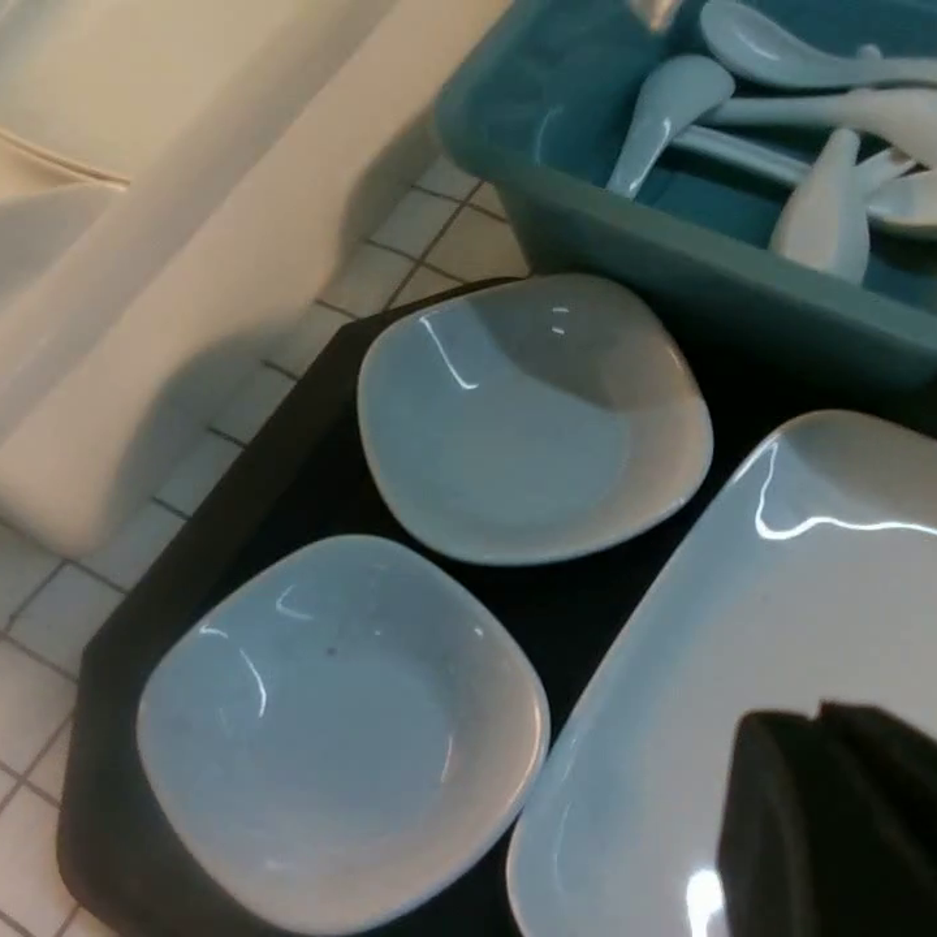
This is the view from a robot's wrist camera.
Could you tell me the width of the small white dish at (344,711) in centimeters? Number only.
12.7
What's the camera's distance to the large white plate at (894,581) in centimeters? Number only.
42.1
